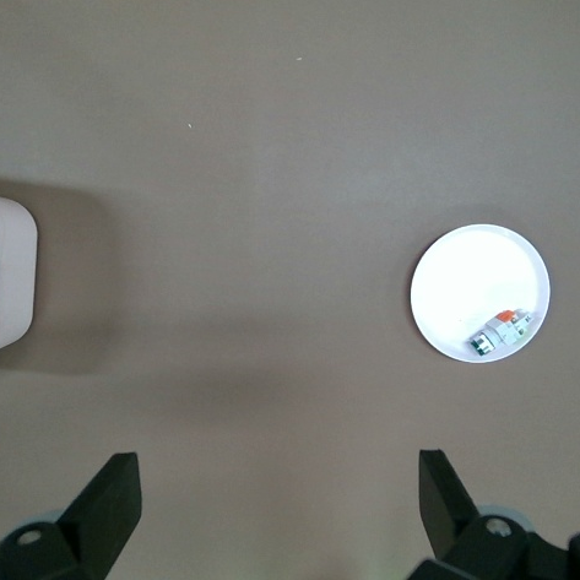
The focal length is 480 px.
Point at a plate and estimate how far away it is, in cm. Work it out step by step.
Position in the image: (481, 270)
Opposite edges: (411, 293), (549, 293)
Size in the image = 549 - 411 = 138 px
True size ~ 18.6 cm
Depth = focal length * true size / size in the image = 480 * 18.6 / 138 = 64.7 cm
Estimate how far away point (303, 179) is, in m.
0.630
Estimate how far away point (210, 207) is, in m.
0.635
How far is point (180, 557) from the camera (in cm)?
68.6
